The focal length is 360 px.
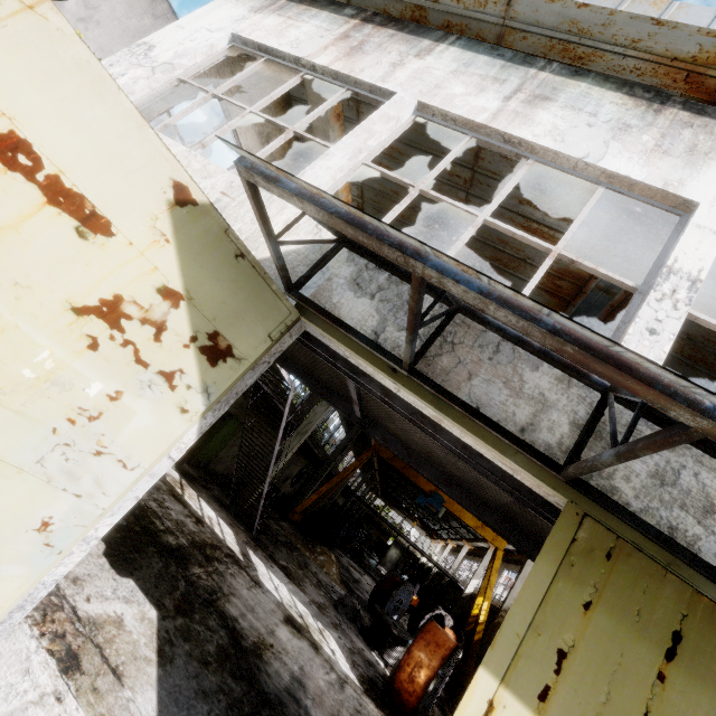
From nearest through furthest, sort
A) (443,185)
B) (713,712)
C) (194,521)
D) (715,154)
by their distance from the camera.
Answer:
(713,712), (715,154), (443,185), (194,521)

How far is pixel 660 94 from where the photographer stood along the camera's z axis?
4.84m

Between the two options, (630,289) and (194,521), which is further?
(194,521)

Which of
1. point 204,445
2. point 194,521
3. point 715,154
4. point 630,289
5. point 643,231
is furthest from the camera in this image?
point 204,445

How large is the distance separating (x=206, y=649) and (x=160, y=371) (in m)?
4.82

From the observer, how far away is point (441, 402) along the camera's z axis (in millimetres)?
3105

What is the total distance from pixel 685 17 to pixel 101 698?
10069mm

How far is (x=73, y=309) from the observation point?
2.51 m

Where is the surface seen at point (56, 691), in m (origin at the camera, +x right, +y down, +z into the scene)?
(-2.68, 2.97, 3.19)

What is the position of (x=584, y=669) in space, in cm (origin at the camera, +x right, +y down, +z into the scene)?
(143, 197, 226)

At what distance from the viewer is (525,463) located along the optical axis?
283 cm

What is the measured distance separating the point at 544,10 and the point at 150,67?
629cm

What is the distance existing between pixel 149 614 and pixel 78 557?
2798 millimetres

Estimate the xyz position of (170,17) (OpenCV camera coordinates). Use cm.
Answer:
(-3134, -5697, 5988)

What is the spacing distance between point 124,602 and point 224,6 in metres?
10.4

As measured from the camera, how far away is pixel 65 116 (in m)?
2.31

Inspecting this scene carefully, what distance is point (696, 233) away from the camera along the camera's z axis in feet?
12.3

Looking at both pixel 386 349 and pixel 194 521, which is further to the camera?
pixel 194 521

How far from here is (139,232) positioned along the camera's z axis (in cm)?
266

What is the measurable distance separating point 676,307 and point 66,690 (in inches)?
262

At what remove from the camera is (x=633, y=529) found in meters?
2.58

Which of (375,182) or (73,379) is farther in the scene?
(375,182)

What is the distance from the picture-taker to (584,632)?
92.2 inches
